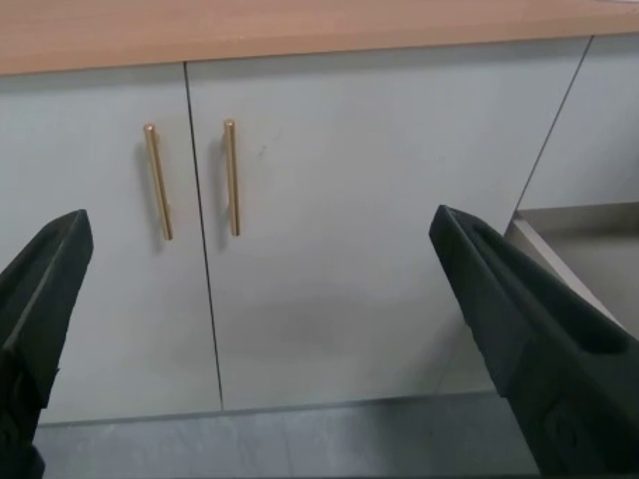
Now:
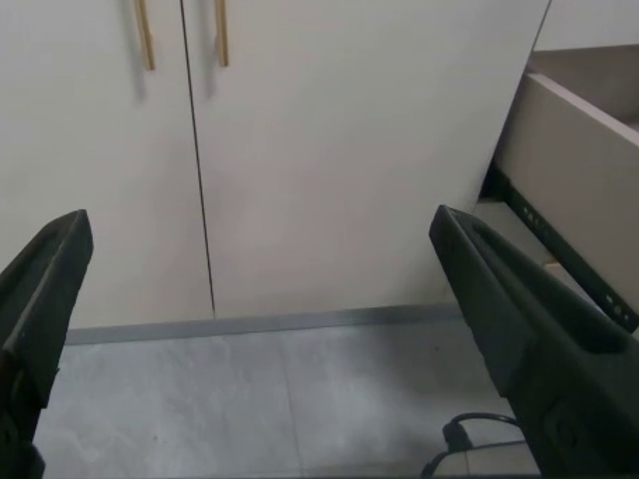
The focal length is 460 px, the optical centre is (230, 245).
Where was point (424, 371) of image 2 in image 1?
[419, 454]
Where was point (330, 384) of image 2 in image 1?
[331, 468]
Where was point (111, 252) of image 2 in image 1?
[127, 358]
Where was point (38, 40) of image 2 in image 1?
[65, 207]
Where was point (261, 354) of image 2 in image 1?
[266, 437]
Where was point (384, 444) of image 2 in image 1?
out of view
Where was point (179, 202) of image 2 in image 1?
[191, 322]
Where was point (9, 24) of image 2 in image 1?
[38, 197]
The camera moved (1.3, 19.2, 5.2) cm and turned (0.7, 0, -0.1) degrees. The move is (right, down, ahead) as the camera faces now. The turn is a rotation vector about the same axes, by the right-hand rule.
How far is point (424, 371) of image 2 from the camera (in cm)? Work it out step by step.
In image 1: (419, 454)
Lens distortion: small
Without the rotation = (419, 454) rotated by (-0.7, 0, 0.1) degrees = (420, 461)
Parallax in y = 461 - 371 = 90 px
Pixels from centre = 461 - 245 = 216 px
Depth = (focal length · move down - pixels from centre · move ahead) / parallax = (460 · 19.2 - 216 · 5.2) / 90 = (8832 - 1123.2) / 90 = 7708.8 / 90 = 85.7 cm
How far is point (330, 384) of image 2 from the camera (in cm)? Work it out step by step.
In image 1: (331, 468)
Lens distortion: small
Without the rotation = (331, 468) rotated by (-0.7, 0, 0.1) degrees = (331, 475)
Parallax in y = 475 - 384 = 91 px
Pixels from centre = 475 - 245 = 230 px
Depth = (focal length · move down - pixels from centre · move ahead) / parallax = (460 · 19.2 - 230 · 5.2) / 91 = (8832 - 1196) / 91 = 7636 / 91 = 83.9 cm
